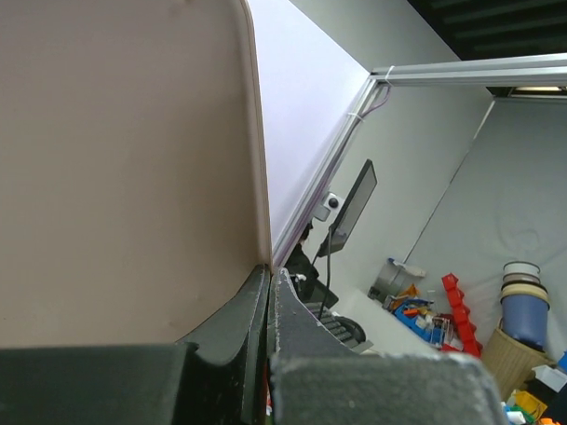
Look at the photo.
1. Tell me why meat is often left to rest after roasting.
Resting lets the juices settle back through the meat, so less runs out when it is carved.
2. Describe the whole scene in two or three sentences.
A dark gripper at the bottom of the view is up against a large, flat beige panel or tray with a rounded edge, which fills much of the left side. Behind it are a white panel, a metal frame and a dark flat screen against pale walls. At the lower right there is a clutter of colourful items, including red bins and a blue container.
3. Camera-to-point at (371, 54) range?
9.7 feet
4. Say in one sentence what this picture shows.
A dark gripper is at the edge of a large beige panel or tray in a workspace with a metal frame, a screen and assorted colourful items in the background.
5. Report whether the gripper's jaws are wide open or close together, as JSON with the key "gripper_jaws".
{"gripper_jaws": "close together"}
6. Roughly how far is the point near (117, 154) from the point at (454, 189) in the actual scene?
12.8 feet
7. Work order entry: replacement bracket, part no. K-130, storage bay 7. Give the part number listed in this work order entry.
The part number is K-130.
